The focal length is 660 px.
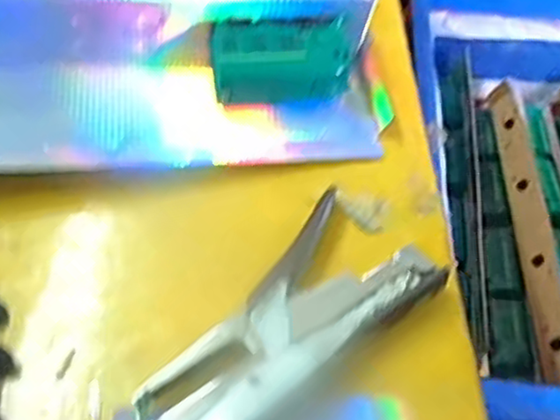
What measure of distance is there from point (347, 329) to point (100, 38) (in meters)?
0.265

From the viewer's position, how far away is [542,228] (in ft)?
3.041

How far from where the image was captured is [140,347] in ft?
1.270

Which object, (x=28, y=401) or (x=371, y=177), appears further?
(x=371, y=177)

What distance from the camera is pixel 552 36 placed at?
3.413 ft

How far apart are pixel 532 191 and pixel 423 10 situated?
29.9 centimetres

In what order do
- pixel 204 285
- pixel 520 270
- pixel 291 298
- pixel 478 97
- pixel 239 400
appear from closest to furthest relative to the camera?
pixel 239 400 < pixel 291 298 < pixel 204 285 < pixel 520 270 < pixel 478 97

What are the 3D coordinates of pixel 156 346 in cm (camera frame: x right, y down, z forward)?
(-7.4, 8.1, 38.9)

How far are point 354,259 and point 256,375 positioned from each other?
3.97 inches

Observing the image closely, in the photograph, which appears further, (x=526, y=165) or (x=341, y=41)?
(x=526, y=165)

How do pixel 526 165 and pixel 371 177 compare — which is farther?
pixel 526 165

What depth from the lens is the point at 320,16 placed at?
45.7 centimetres

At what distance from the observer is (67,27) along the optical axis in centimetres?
45.2

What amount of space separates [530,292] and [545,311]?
0.131 feet

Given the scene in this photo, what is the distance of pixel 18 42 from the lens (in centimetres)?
44.6

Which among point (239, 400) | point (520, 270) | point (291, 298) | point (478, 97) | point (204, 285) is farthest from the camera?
point (478, 97)

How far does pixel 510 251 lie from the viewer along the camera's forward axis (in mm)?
980

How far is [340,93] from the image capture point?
455 millimetres

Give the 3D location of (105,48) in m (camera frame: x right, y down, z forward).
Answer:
(-0.125, -0.115, 0.458)

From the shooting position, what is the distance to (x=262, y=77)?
17.15 inches

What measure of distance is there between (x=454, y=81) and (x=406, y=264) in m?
0.730

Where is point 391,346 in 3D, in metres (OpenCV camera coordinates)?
(0.056, 0.071, 0.358)

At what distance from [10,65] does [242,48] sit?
0.165 m
